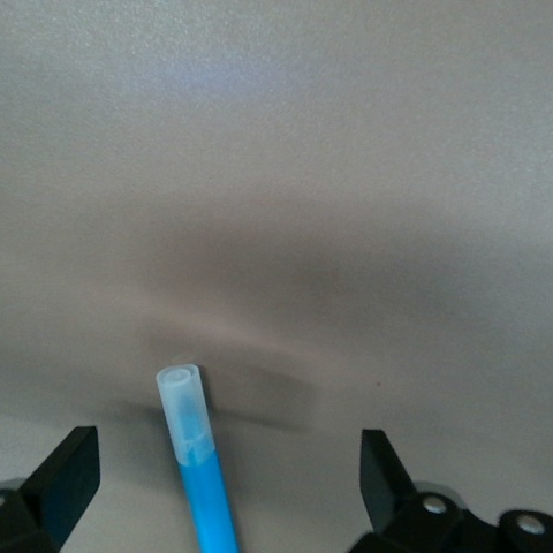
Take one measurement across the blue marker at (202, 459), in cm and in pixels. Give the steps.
Real size ≈ 1.5 cm
Edge pixels: (178, 465), (218, 456)
Apparent size = √((218 − 178)² + (465 − 456)²) = 41 px
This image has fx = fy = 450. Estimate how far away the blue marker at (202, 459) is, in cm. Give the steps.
Depth = focal length × real size / apparent size = 450 × 1.5 / 41 = 16.5 cm
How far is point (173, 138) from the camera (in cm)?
14.2
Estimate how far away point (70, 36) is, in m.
0.133
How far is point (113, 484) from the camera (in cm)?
18.3
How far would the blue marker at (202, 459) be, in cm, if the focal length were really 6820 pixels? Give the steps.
Depth = focal length × real size / apparent size = 6820 × 1.5 / 41 = 249.5 cm
